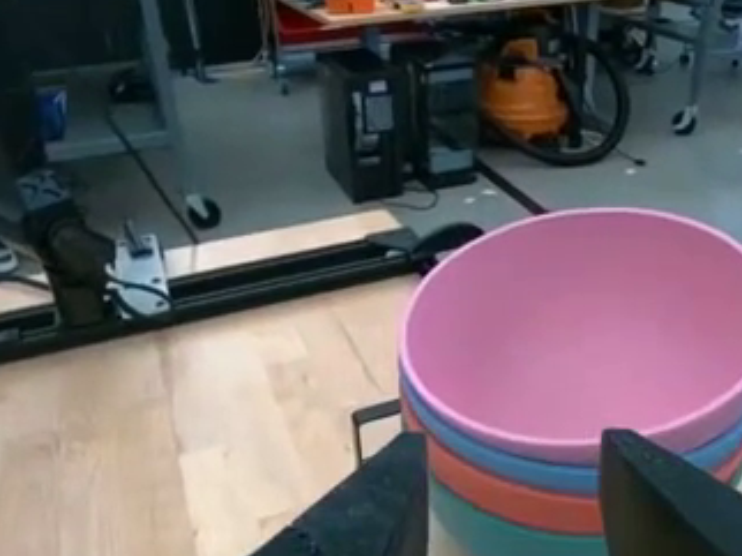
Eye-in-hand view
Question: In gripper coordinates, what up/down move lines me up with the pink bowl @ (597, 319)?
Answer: 6.2 cm down

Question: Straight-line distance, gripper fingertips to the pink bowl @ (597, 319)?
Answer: approximately 25.6 cm

